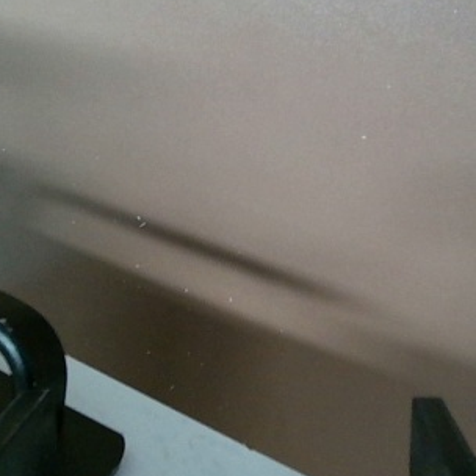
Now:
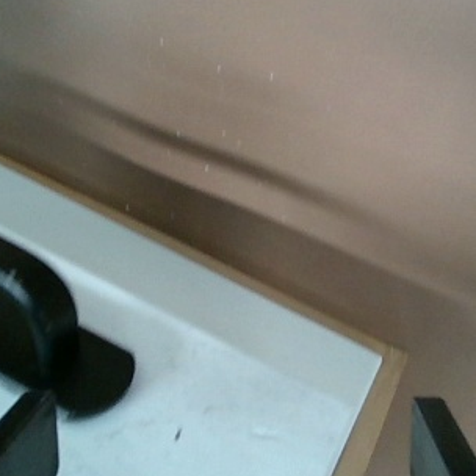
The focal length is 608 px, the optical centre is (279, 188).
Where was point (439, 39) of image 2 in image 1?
[359, 318]
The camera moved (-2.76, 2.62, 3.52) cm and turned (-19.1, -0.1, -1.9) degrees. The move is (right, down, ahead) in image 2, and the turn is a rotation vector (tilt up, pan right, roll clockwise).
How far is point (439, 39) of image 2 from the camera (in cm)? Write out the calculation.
In image 1: (359, 318)
Lens distortion: small
With the camera's turn undone = (359, 318) rotated by (19.1, 0.1, 1.9) degrees = (358, 116)
Parallax in x = 358 - 439 = -81 px
Pixels from centre = 358 - 279 = 79 px
Depth = (focal length * move right - pixels from centre * move ahead) / parallax = (608 * (-2.76) - 79 * 3.52) / (-81) = (-1678.08 - 278.08) / (-81) = -1956.16 / (-81) = 24.2 cm
